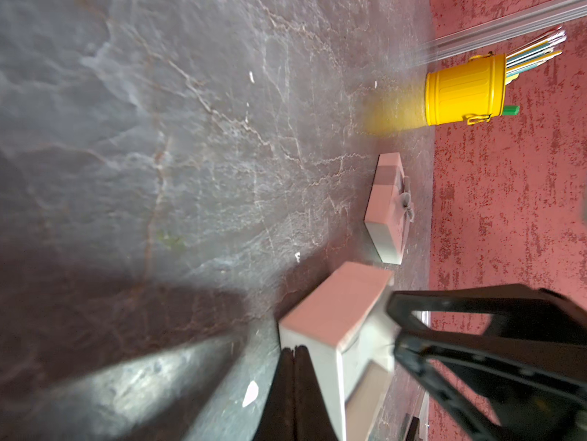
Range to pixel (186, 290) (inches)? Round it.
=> Roughly 3 in from the viewpoint.
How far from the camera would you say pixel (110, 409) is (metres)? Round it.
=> About 0.06 m from the camera.
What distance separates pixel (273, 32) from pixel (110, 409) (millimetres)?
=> It's about 136 mm.
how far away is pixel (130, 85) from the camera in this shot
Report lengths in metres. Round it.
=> 0.06 m or so.
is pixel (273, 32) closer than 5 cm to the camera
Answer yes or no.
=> no
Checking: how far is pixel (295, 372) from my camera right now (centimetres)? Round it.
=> Approximately 8 cm.
